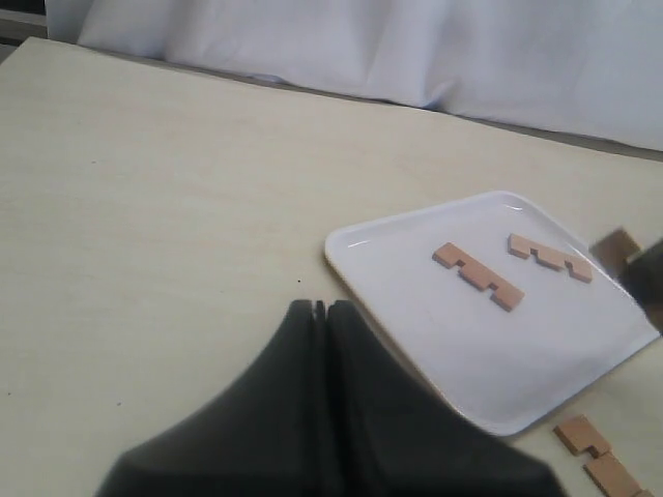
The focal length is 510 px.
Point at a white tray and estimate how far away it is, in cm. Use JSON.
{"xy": [502, 367], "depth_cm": 34.8}
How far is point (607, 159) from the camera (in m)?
0.677
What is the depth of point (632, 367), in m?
0.376
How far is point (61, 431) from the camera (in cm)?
25.7
